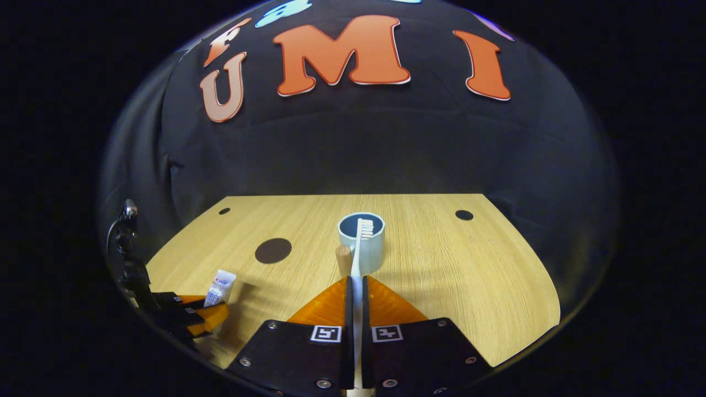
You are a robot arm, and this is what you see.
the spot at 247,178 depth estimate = 58.1 centimeters
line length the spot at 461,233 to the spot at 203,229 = 75.7 centimeters
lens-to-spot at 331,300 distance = 9.9 centimeters
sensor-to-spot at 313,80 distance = 33.5 centimeters
